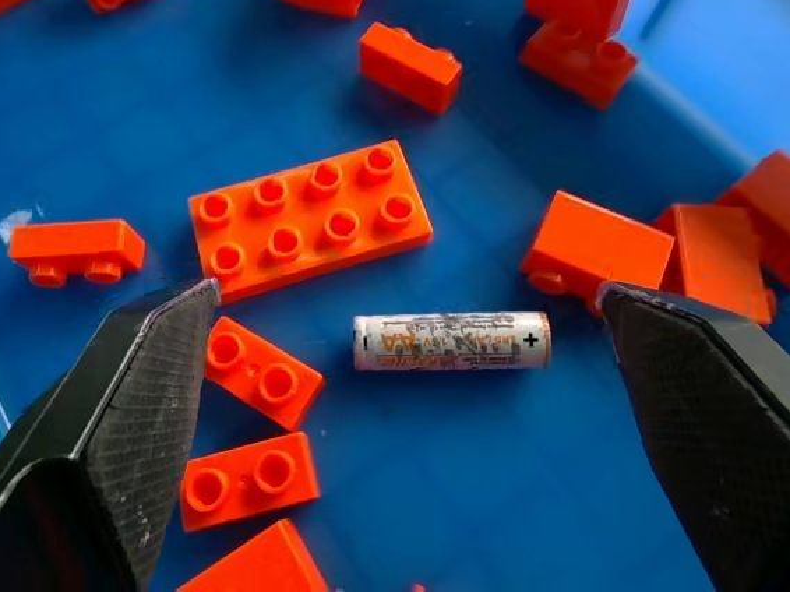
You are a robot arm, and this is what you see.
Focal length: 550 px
> Give me the width of the single battery at column 451, row 341, please.
0.5 inches.
> What's the flat eight-stud brick at column 311, row 218's width?
(a) 5.5 inches (b) 3.4 inches (c) 2.1 inches (d) 1.3 inches
(d) 1.3 inches
> How long would the flat eight-stud brick at column 311, row 218 be if I held it up to a ruler?
(a) 1.3 inches (b) 4.8 inches (c) 2.5 inches (d) 9.3 inches
(c) 2.5 inches
> Which object, the flat eight-stud brick at column 311, row 218 or the single battery at column 451, row 341, has more distance to the camera?
(a) the single battery (b) the flat eight-stud brick
(b) the flat eight-stud brick
> I need the length of the single battery at column 451, row 341.
(a) 1.8 inches (b) 1.3 inches
(a) 1.8 inches
